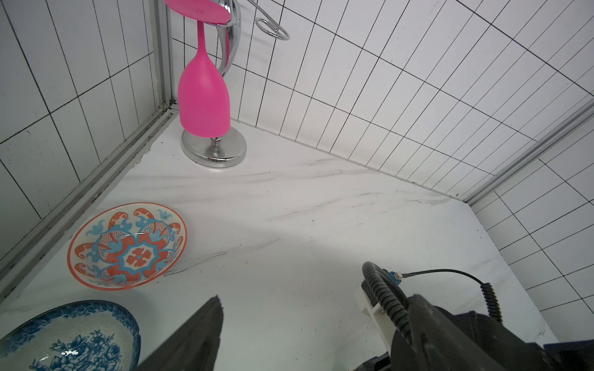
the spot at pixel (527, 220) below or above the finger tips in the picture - above
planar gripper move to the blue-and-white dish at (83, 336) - left by 25.3 cm; down by 15.9 cm
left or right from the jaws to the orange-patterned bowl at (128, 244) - left
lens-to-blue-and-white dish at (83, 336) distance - 23.5 cm
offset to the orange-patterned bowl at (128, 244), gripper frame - left by 26.7 cm; down by 12.4 cm; forward by 17.9 cm
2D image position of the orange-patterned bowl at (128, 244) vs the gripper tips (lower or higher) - higher
